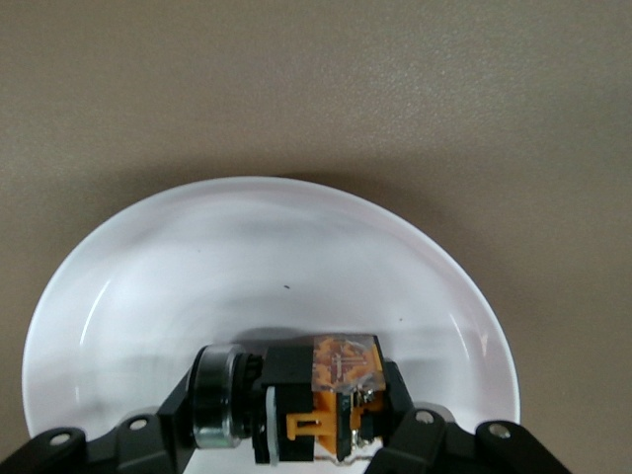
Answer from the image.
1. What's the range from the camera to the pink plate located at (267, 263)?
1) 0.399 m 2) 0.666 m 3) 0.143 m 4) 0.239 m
3) 0.143 m
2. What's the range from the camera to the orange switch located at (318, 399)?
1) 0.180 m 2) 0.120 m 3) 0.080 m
2) 0.120 m
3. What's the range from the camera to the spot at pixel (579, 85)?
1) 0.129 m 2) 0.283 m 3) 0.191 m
1) 0.129 m
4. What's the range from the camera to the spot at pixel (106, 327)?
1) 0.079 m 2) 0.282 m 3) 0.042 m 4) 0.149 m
4) 0.149 m
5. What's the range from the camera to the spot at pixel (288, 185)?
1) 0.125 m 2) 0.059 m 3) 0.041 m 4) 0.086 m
1) 0.125 m
